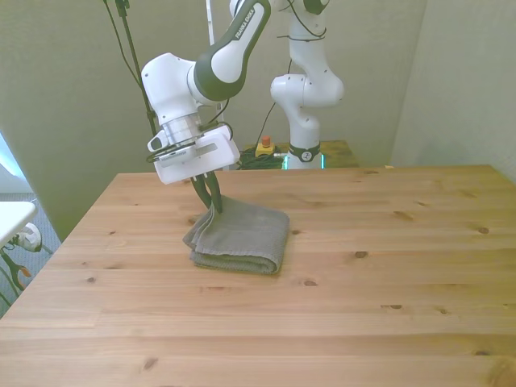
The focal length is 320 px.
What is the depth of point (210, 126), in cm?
66.6
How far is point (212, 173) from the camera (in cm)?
70.0
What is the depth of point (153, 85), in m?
0.629
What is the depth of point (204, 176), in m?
0.705
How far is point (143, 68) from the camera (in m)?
0.631
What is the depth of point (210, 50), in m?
0.593
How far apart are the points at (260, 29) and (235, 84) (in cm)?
14.0
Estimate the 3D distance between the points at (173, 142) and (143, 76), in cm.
14.0
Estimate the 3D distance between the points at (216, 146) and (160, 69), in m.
0.183
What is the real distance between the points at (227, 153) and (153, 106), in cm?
18.0
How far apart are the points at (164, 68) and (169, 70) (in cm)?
1.0
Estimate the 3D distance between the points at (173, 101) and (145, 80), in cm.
6.9
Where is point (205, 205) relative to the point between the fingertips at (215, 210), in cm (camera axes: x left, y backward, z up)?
2.3, 0.9, 1.2
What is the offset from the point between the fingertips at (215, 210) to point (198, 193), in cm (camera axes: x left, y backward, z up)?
3.7, 1.5, 3.9
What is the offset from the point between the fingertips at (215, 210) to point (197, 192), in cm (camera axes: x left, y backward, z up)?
3.8, 1.5, 4.1
